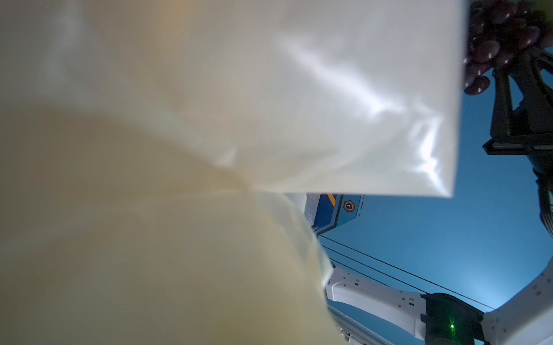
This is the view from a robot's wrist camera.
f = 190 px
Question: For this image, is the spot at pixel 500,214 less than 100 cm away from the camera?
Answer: Yes

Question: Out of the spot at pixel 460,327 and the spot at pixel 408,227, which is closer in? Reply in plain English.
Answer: That's the spot at pixel 460,327.

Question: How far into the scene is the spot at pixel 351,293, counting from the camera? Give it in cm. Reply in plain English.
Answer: Roughly 43.6 cm from the viewpoint.

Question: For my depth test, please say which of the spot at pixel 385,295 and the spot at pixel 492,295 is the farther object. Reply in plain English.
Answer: Farther: the spot at pixel 492,295

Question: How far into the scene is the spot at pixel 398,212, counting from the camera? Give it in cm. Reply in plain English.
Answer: 71.5 cm from the camera.

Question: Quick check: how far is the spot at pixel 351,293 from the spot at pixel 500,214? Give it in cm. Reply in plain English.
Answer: I get 54.4 cm.

